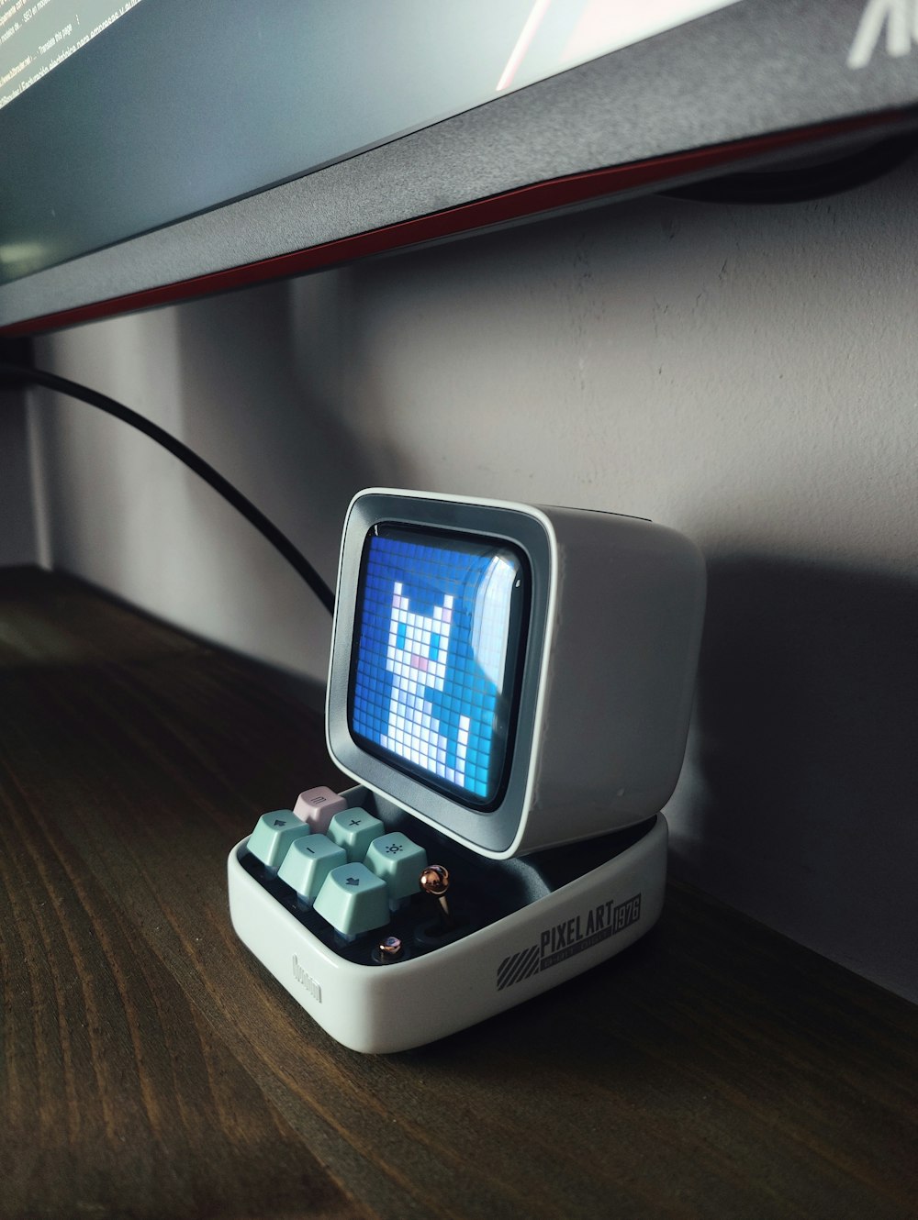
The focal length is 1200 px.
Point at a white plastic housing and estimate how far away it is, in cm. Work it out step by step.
Pixel: (462, 961)
Edges: (282, 983), (655, 917)
Size in pixels = √((655 - 282)² + (983 - 917)²) = 379 px
Actual size ≈ 8.2 cm
Distance from the camera = focal length × actual size / size in pixels = 1200 × 8.2 / 379 = 26.0 cm
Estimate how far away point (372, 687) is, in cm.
31.4
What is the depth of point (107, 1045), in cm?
25.6
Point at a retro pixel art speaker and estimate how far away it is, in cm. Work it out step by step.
Pixel: (478, 762)
Edges: (356, 1046), (591, 514)
Size in pixels = √((591 - 356)² + (1046 - 514)²) = 582 px
Actual size ≈ 13.1 cm
Distance from the camera = focal length × actual size / size in pixels = 1200 × 13.1 / 582 = 27.0 cm
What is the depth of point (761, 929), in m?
0.305
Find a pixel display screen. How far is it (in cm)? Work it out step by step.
Pixel: (439, 658)
Edges: (431, 528), (453, 797)
Size in pixels = √((453 - 431)² + (797 - 528)²) = 270 px
Actual size ≈ 6.4 cm
Distance from the camera = focal length × actual size / size in pixels = 1200 × 6.4 / 270 = 28.4 cm
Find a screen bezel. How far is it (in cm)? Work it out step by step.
Pixel: (531, 659)
Edges: (439, 498), (455, 837)
Size in pixels = √((455 - 439)² + (837 - 498)²) = 339 px
Actual size ≈ 7.9 cm
Distance from the camera = focal length × actual size / size in pixels = 1200 × 7.9 / 339 = 28.0 cm
